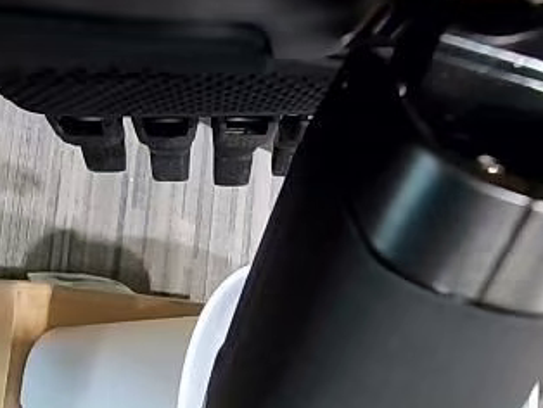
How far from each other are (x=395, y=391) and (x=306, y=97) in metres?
0.046

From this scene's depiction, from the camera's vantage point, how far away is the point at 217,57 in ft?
0.200

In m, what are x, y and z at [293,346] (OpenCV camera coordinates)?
(0.003, 0.019, 0.071)

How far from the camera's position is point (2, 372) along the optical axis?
47.5 centimetres

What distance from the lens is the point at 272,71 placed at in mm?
70

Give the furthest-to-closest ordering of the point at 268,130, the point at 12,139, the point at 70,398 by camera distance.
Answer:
the point at 12,139 > the point at 70,398 > the point at 268,130

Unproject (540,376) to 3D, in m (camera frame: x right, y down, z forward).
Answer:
(0.035, 0.023, 0.073)

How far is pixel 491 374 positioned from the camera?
6.9 centimetres

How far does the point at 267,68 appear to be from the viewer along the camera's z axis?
0.210 ft

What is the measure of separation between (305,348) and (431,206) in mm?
25

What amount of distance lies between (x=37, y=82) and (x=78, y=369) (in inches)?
14.52

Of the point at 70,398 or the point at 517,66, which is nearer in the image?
the point at 517,66

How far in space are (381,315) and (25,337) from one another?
1.624 feet

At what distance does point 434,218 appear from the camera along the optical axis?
2.35 inches

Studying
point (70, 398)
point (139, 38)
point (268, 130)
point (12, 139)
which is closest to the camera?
point (139, 38)

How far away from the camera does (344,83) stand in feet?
0.216

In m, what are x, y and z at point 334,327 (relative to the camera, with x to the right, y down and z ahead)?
(0.008, 0.016, 0.067)

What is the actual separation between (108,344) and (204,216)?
50.3 centimetres

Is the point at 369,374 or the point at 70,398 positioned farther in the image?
the point at 70,398

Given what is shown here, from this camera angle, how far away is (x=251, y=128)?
13.1 cm

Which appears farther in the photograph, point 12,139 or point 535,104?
point 12,139

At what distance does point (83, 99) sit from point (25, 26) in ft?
0.118

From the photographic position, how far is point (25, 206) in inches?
25.57
